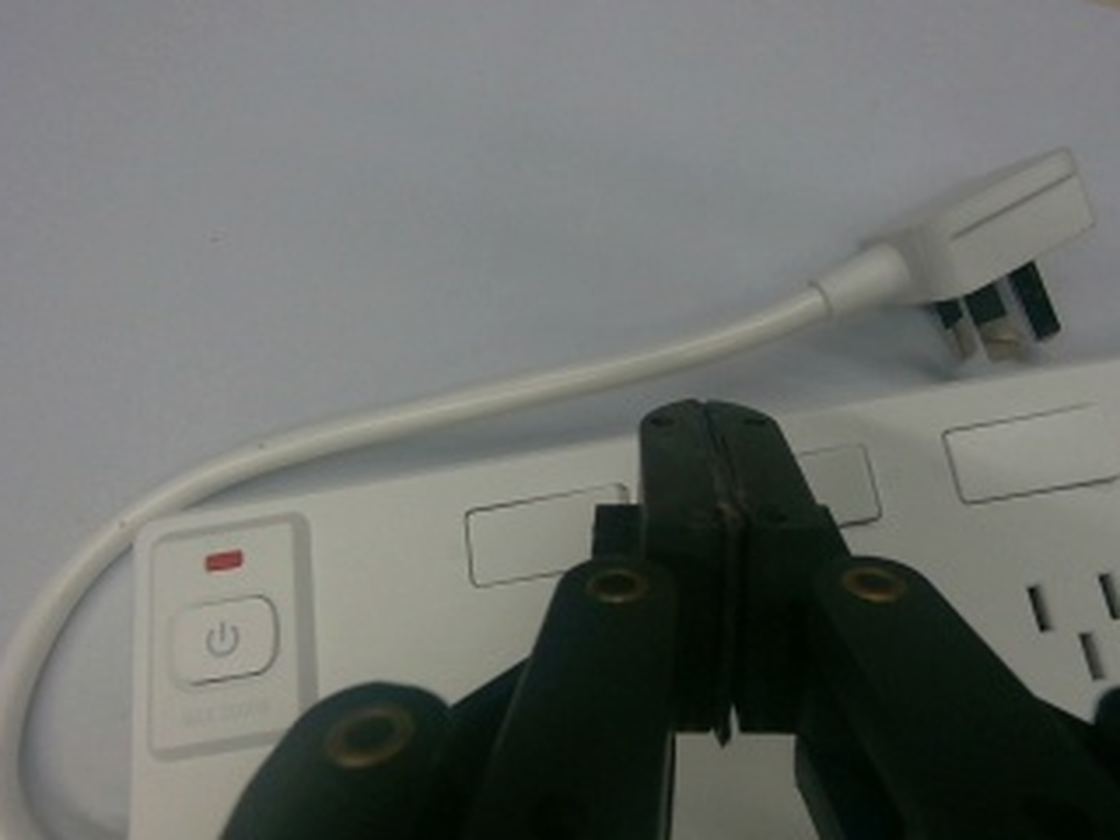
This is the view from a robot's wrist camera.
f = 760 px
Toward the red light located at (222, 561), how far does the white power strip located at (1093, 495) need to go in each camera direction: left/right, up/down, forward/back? 15.4 centimetres left, 1.2 centimetres down, 0.2 centimetres forward
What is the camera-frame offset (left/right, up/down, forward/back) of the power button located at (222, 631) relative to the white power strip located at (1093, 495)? 15.2 centimetres left, 2.3 centimetres down, 0.2 centimetres back
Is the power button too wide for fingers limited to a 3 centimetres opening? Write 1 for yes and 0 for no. 0
